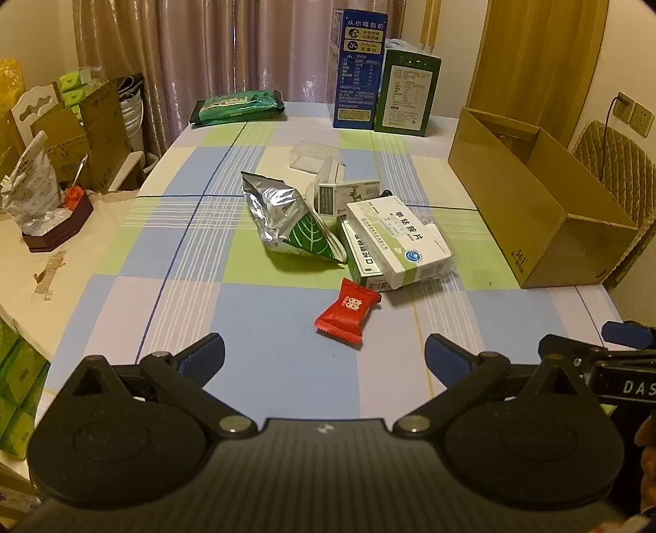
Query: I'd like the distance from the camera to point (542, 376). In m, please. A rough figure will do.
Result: Approx. 0.07 m.
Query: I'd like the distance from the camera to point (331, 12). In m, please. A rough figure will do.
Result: Approx. 1.11 m.
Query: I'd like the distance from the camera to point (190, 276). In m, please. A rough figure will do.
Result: Approx. 0.33 m.
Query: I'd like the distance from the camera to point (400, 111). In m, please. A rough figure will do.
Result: Approx. 0.61 m.
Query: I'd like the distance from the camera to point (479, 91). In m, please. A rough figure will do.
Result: Approx. 0.71 m.
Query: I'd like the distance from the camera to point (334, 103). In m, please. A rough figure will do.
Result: Approx. 0.61 m.
